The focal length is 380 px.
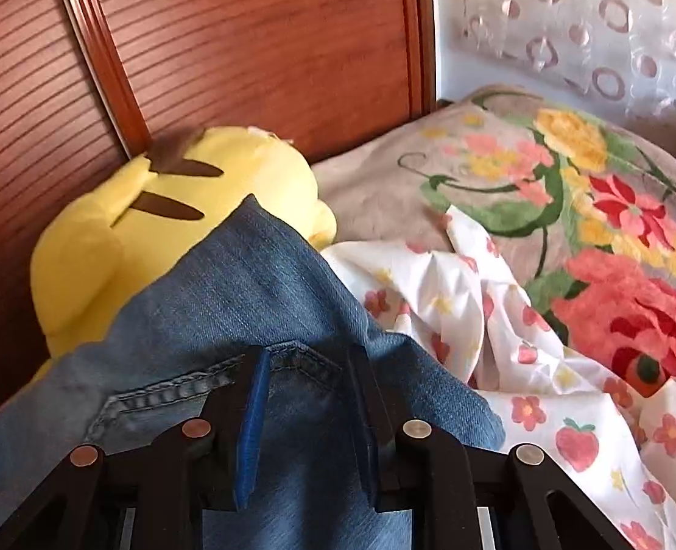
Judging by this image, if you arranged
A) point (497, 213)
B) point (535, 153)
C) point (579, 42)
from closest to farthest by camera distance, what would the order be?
point (497, 213) → point (535, 153) → point (579, 42)

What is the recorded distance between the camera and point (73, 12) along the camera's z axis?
0.298 metres

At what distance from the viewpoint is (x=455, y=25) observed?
4.681 ft

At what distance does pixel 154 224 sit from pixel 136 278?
0.062 meters

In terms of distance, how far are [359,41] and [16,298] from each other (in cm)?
80.0

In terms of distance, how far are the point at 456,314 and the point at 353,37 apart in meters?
0.587

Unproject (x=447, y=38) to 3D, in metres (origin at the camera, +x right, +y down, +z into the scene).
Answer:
(0.562, -1.134, 1.507)

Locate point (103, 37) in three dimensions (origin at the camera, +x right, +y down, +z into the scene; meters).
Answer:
(-0.298, -0.310, 0.344)

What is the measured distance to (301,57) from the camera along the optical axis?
0.583 metres

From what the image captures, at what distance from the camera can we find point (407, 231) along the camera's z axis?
480 millimetres

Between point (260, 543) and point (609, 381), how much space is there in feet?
1.443

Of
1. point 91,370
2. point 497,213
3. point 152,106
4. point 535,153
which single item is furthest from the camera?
point 535,153

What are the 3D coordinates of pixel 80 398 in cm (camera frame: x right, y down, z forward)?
(-9.5, 4.8, 11.1)

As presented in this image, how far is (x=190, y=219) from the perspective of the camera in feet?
1.145

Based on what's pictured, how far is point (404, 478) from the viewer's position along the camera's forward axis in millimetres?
67

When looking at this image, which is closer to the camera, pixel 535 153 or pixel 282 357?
pixel 282 357

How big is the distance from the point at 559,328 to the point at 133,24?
2.277 feet

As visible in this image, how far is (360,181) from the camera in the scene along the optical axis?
1.899 feet

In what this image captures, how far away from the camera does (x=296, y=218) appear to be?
1.384ft

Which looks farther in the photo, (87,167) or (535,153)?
(535,153)

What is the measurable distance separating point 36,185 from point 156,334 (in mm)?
499

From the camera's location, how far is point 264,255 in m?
0.124

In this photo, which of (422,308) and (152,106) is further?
(152,106)
